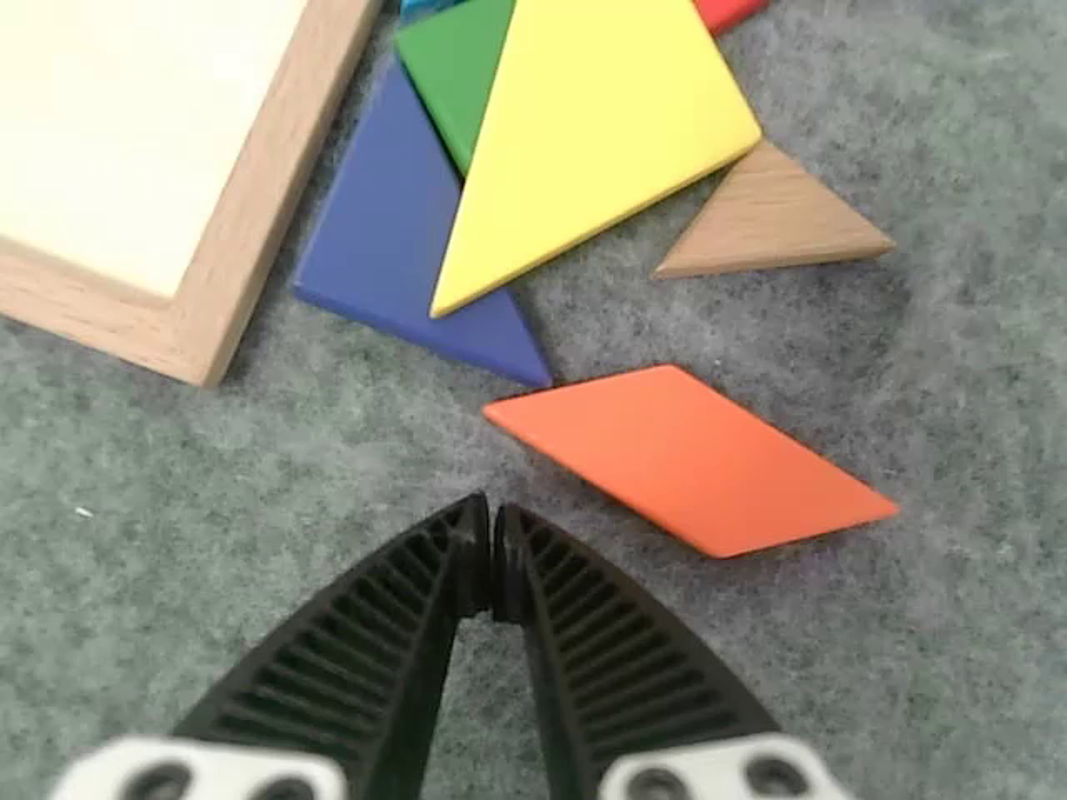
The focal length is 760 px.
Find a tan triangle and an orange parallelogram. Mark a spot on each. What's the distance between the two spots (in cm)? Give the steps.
Tan triangle: at (767, 219), depth ≈ 13.9 cm
Orange parallelogram: at (692, 459), depth ≈ 13.0 cm
Gap across the image ≈ 4.6 cm
Depth gap = 13.9 - 13.0 = 0.9 cm
Total distance = sqrt(gap across the image^2 + depth gap^2) = sqrt(4.6^2 + 0.9^2) = 4.7 cm
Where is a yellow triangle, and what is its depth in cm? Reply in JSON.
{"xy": [584, 117], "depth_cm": 13.1}
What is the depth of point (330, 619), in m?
0.09
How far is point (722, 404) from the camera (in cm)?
13.1
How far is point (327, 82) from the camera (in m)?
0.13
